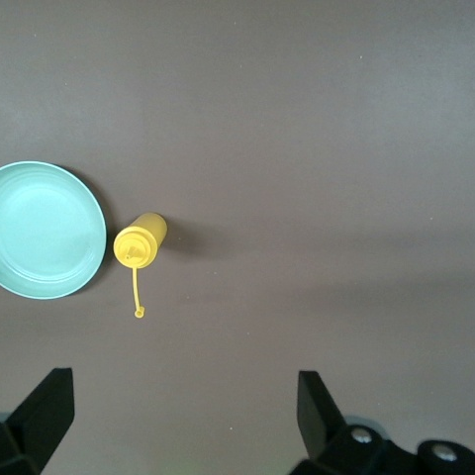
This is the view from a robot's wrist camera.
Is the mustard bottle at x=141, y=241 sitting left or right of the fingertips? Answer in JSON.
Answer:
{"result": "left"}
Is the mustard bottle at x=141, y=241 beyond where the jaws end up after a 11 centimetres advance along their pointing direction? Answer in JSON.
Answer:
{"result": true}
